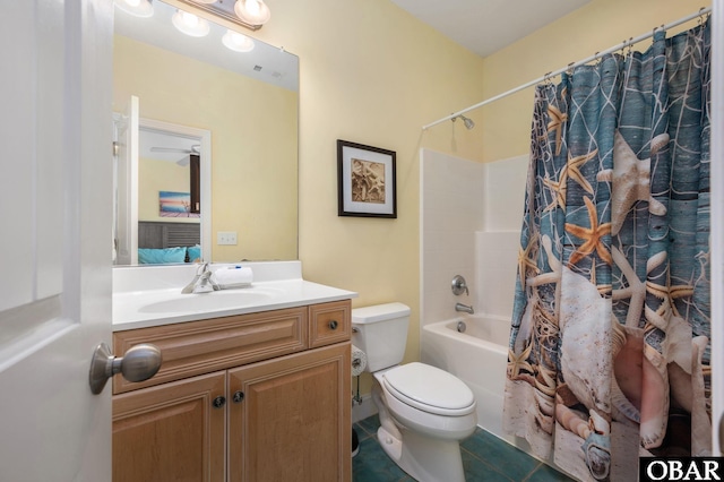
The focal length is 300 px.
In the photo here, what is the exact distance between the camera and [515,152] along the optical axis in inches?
92.5

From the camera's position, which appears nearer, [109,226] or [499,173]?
[109,226]

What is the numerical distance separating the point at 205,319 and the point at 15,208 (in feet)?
2.46

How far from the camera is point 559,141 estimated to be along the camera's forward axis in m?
1.50

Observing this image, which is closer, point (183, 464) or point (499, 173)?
point (183, 464)

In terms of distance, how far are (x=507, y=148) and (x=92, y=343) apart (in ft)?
8.75

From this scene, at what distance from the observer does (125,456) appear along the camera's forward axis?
803 millimetres

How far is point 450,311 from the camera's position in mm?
2268

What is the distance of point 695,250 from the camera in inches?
45.4

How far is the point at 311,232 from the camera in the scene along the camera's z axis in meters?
1.68

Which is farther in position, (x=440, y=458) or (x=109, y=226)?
(x=440, y=458)

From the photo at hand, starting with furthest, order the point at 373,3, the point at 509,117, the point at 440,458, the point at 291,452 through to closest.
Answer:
the point at 509,117, the point at 373,3, the point at 440,458, the point at 291,452

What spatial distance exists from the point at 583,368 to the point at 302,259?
1417 mm

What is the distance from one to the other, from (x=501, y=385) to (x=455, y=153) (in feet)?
5.40

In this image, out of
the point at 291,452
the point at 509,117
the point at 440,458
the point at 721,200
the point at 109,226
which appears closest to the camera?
the point at 721,200

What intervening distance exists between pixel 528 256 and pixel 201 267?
163cm

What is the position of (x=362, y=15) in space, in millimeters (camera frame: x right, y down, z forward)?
(4, -1405, 1863)

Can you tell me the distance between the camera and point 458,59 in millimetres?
2381

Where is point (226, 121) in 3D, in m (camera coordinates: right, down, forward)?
(-0.66, -0.59, 1.47)

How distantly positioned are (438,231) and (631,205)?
3.61ft

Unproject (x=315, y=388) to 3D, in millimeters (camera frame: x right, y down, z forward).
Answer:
(-177, 557, 1129)

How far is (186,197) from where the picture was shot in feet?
4.50

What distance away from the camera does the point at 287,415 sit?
3.50 feet
